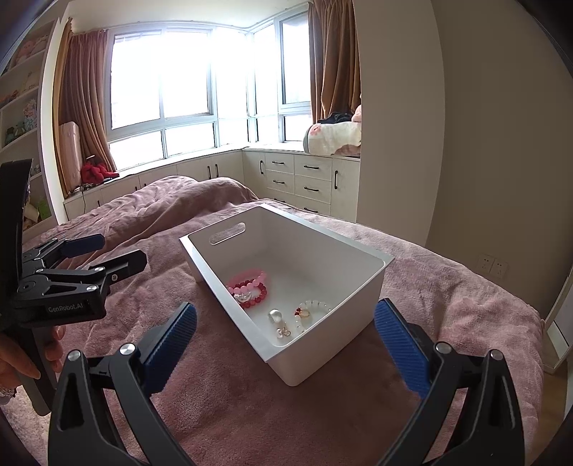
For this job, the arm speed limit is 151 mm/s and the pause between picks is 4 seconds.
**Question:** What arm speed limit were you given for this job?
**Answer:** The arm speed limit for this job is 151 mm/s.

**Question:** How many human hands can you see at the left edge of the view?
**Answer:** I can see one hand, partly in view at the left edge.

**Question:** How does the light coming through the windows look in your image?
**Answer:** Very bright and overexposed.

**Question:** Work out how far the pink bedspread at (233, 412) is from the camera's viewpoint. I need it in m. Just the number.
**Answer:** 0.181

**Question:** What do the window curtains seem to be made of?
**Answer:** They seem to be made of fabric.

